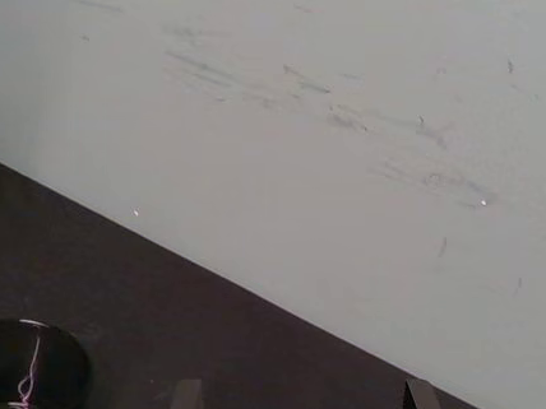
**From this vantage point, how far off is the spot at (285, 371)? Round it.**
Roughly 36 centimetres from the viewpoint.

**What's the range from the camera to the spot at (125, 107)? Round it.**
About 44 centimetres from the camera.

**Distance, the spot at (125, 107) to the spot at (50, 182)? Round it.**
Just about 12 centimetres.

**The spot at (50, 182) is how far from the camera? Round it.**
49 centimetres.

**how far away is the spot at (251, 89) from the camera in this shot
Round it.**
Approximately 40 centimetres.

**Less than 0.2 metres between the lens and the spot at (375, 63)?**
no

